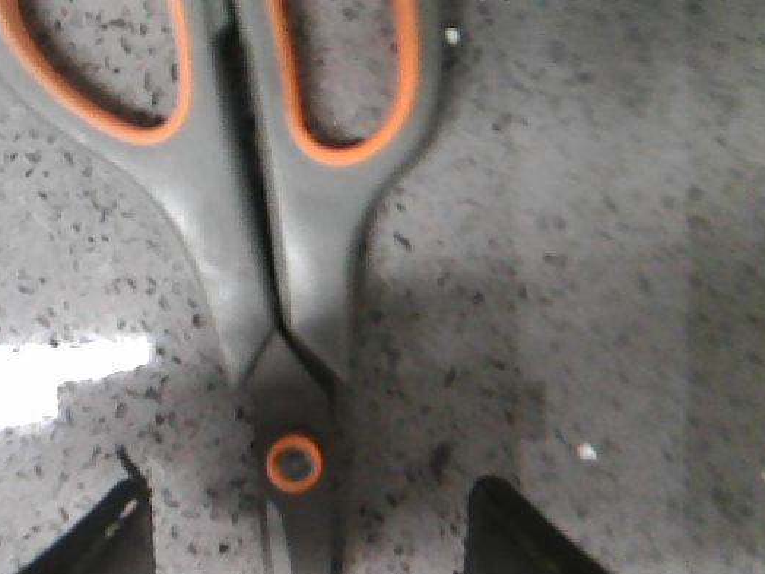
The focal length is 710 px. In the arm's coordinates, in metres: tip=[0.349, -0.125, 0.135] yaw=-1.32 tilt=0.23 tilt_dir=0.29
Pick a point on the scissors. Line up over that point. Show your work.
Scissors: pixel (270, 240)
Where the gripper would land: (320, 489)
Gap right in the image ≈ -0.007 m
Gap up in the image ≈ 0.047 m
Image right, in the arm's axes = (cos(yaw), sin(yaw)) = (cos(-1.32), sin(-1.32)) = (0.248, -0.969)
Image up, in the arm's axes = (-sin(yaw), cos(yaw)) = (0.969, 0.248)
Move = gap right * image right + gap up * image up = -0.007 * (0.248, -0.969) + 0.047 * (0.969, 0.248) = (0.044, 0.018) m
Target = tip + move = (0.349, -0.125) + (0.044, 0.018) = (0.393, -0.107) m
Length of the move = sqrt(0.044^2 + 0.018^2) = 0.048 m
Already lined up (within 0.02 m)? 0.048 >= 0.02, so no
